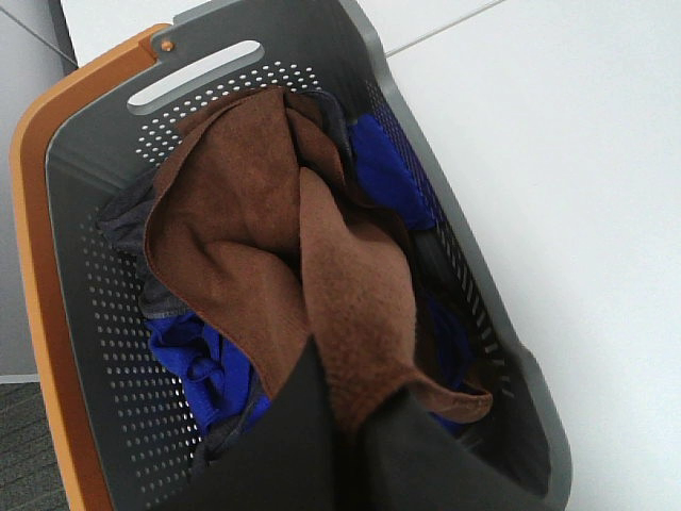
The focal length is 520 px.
[INFO] depth to the towel seen at (255, 213) (centimeters): 40.2
[INFO] measured depth of pixel (554, 86) (centimeters): 49.5
[INFO] more distant: pixel (297, 377) or pixel (663, 217): pixel (663, 217)
[INFO] sensor-to-pixel (110, 217) distance (centimeters): 43.0
[INFO] Distance (pixel (297, 377), the towel seen at (255, 213)) (centimeters): 31.5
[INFO] pixel (677, 419) observed depth (centimeters): 41.0
[INFO] direct distance pixel (649, 296)–pixel (677, 419) (centimeters): 9.6
